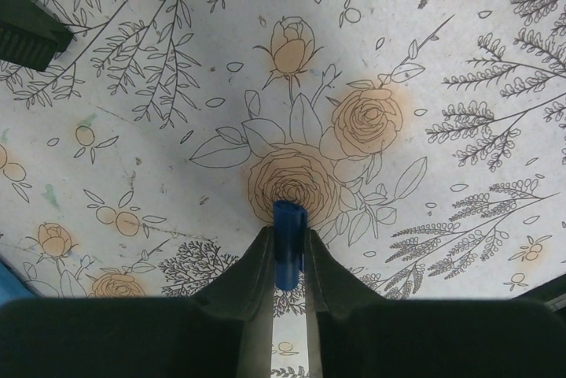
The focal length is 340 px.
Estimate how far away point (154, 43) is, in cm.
12.2
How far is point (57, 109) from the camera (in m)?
0.13
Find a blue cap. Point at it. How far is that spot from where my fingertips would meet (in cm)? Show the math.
Where the fingertips would meet: at (291, 235), depth ≈ 14.9 cm
Blue cap: at (289, 216), depth ≈ 13.8 cm
Forward = object depth − fingertip depth = 13.8 − 14.9 = -1.1 cm
Right of the fingertips ≈ -0.1 cm
Down from the fingertips ≈ -0.9 cm
Distance = √(forward² + right² + down²) = √((-1.1)² + (-0.1)² + (-0.9)²) = 1.4 cm
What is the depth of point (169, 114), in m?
0.13
